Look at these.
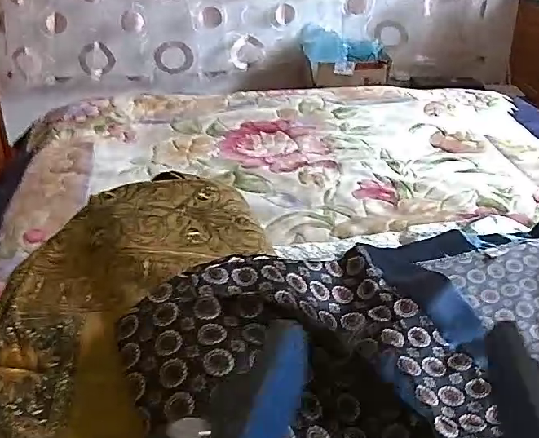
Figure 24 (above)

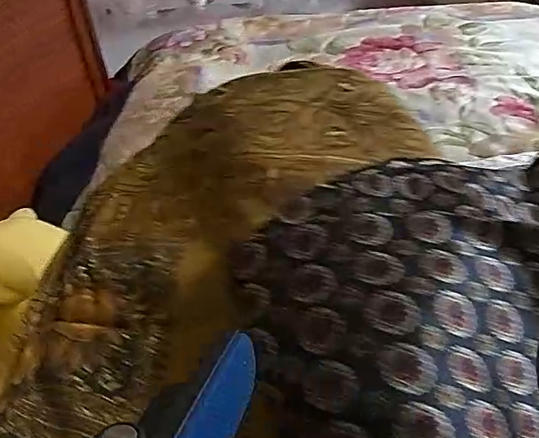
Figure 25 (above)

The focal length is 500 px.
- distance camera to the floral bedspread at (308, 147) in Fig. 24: 112.3 cm
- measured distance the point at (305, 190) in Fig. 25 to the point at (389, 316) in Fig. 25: 7.6 cm
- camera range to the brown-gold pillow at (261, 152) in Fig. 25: 23.1 cm
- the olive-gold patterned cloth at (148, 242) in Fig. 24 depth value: 31.5 cm
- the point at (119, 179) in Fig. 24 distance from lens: 96.3 cm
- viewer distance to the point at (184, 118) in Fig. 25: 26.6 cm
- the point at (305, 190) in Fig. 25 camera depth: 21.0 cm
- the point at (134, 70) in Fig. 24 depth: 190.4 cm
